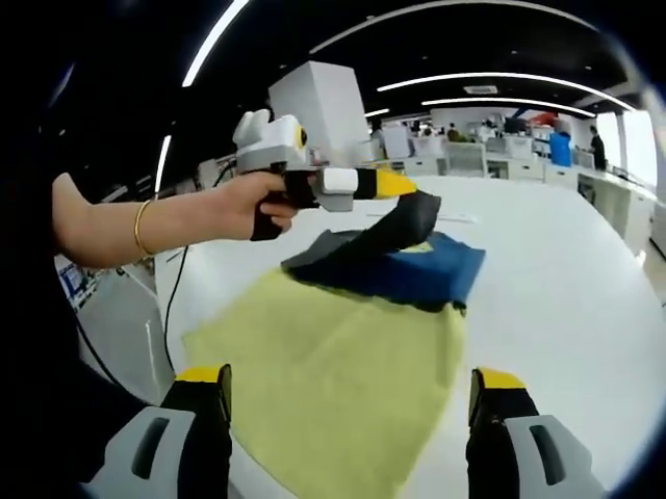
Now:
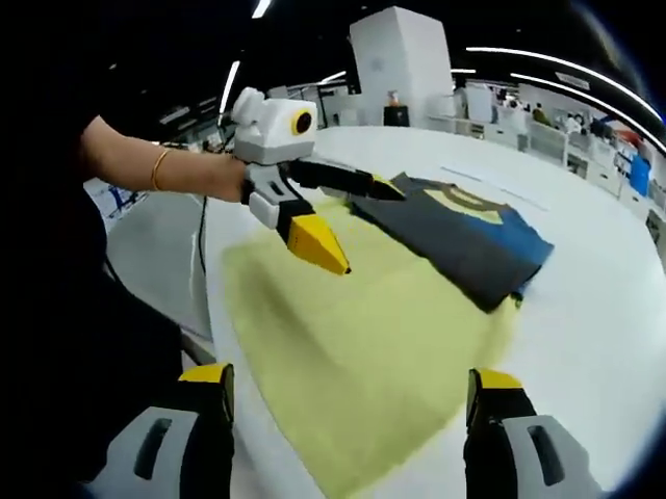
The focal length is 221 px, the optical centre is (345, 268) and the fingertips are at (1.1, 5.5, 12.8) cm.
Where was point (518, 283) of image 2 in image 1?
[460, 294]
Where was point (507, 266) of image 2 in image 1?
[446, 284]
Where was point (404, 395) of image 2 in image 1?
[383, 421]
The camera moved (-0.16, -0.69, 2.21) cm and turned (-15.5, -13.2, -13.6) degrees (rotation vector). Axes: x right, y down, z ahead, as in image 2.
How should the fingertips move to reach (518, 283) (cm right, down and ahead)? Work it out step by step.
Match in image 1: (460, 294)
Lens distortion: too large to triangulate
Estimated depth ≈ 17.5 cm
Right of the camera ≈ 17.6 cm
Down from the camera ≈ 1.5 cm
From the fingertips = (right, down, depth) − fingertips = (17.6, 1.5, 17.5) − (1.1, 5.5, 12.8) = (16.5, -4.0, 4.7) cm
Between the fingers? no
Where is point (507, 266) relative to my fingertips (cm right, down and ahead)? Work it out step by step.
Match in image 1: (446, 284)
Lens distortion: too large to triangulate
Estimated depth ≈ 20.2 cm
Right of the camera ≈ 18.3 cm
Down from the camera ≈ -0.2 cm
From the fingertips = (right, down, depth) − fingertips = (18.3, -0.2, 20.2) − (1.1, 5.5, 12.8) = (17.2, -5.7, 7.4) cm
Between the fingers? no
